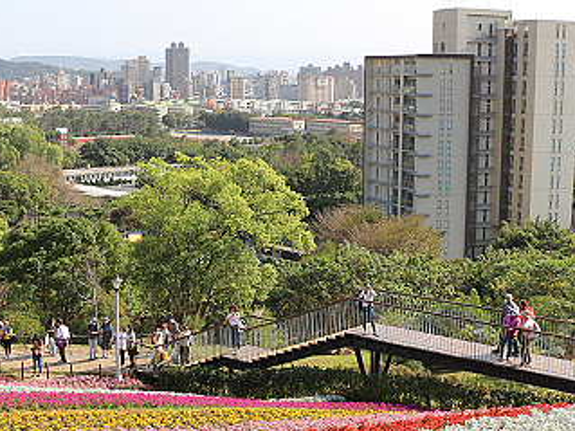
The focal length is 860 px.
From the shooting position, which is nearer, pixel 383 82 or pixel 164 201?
pixel 164 201

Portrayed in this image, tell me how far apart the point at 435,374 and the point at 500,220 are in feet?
175

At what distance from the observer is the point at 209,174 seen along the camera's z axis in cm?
3320

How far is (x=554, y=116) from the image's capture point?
71.5 meters

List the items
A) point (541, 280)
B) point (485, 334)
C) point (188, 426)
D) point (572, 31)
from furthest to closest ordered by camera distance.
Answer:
point (572, 31), point (541, 280), point (485, 334), point (188, 426)

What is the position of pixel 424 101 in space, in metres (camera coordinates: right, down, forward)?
(11.45, -9.46, 72.40)

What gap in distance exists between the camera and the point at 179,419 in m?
15.9

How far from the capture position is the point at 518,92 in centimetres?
7261

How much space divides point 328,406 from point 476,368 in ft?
11.3

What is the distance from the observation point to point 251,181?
3509cm

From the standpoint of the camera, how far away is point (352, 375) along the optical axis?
893 inches

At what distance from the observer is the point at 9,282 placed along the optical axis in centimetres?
3717

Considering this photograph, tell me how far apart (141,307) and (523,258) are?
15.7 metres

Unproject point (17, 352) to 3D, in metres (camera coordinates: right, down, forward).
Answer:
(-9.96, 5.05, 31.53)

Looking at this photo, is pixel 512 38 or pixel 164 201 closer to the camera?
pixel 164 201

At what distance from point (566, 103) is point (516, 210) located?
9861mm

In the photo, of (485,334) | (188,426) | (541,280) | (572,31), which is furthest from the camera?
(572,31)

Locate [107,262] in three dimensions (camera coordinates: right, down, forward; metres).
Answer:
(-7.65, 2.00, 36.52)

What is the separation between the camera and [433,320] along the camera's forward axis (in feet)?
68.5

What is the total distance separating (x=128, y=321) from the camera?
35226 mm

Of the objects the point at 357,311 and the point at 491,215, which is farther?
the point at 491,215

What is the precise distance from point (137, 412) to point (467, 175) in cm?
6110

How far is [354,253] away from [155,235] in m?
8.01
